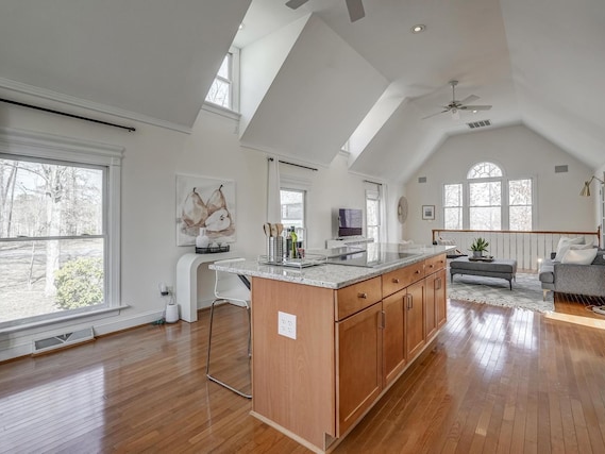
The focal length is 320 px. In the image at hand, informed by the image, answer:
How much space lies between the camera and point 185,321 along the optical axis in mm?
3917

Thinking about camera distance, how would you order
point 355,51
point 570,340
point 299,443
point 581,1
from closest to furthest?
point 299,443 → point 581,1 → point 570,340 → point 355,51

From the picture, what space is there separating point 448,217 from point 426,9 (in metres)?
6.72

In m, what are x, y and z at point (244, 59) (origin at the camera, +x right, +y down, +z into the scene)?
(-0.87, -2.49, 4.71)

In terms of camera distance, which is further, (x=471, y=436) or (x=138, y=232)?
(x=138, y=232)

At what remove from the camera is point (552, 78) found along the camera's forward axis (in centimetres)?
411

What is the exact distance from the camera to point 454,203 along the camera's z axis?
912cm

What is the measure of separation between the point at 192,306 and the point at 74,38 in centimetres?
293

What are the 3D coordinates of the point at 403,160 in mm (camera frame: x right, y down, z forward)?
(2703, -1789, 8454)

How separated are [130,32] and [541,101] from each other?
6.10 meters

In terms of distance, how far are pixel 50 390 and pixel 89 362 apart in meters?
0.46

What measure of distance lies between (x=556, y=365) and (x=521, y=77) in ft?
14.2

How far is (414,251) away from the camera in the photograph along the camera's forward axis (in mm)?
2930

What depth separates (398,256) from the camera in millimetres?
2538

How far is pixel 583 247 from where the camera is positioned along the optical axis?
17.6ft

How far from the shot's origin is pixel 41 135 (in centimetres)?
301

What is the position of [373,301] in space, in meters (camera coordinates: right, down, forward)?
(0.43, 0.45, 1.92)

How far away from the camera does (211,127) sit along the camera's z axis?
4476 mm

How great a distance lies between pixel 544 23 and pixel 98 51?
14.0ft

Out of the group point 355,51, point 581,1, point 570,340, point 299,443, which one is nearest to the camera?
point 299,443

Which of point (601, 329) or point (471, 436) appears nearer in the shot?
point (471, 436)

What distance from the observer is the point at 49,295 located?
317 cm

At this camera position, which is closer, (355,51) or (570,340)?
(570,340)
